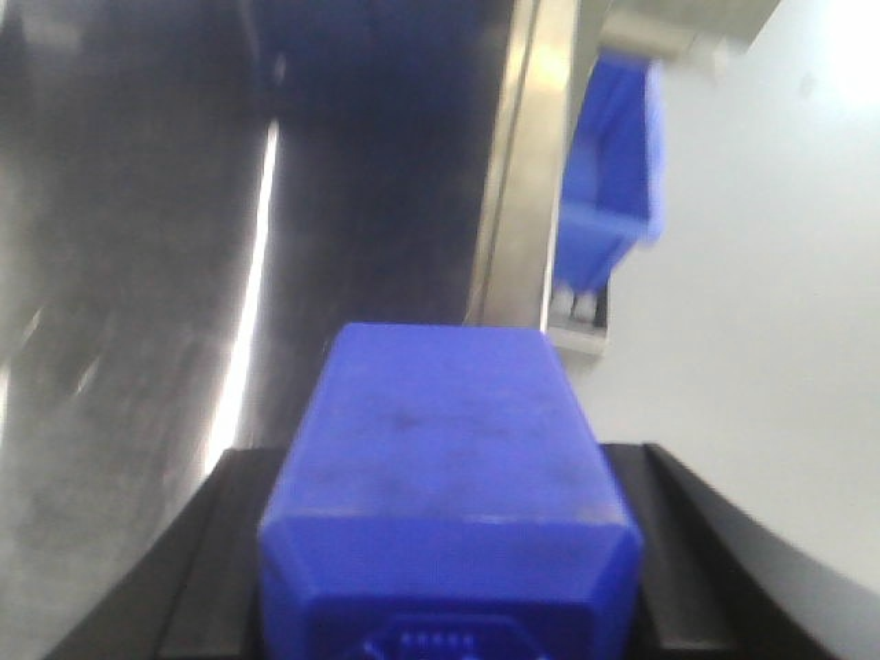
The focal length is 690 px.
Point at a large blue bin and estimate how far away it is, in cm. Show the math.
Location: (447, 521)
Edges: (274, 492), (619, 492)
Size in the image = 619 - 274 = 345 px
Actual size ~ 3.8 cm
Depth = focal length * actual size / size in the image = 690 * 3.8 / 345 = 7.6 cm
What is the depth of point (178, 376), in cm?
28.8
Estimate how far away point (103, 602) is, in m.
0.076
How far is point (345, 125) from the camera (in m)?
0.370
